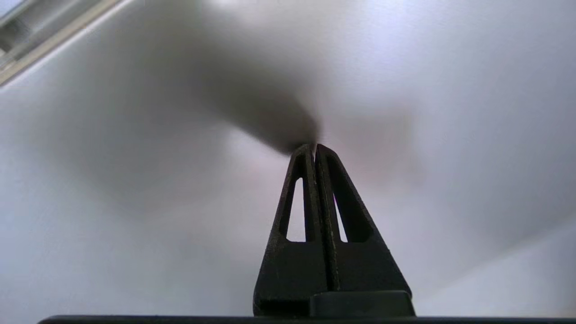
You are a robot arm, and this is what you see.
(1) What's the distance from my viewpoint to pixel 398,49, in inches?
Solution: 7.8 in.
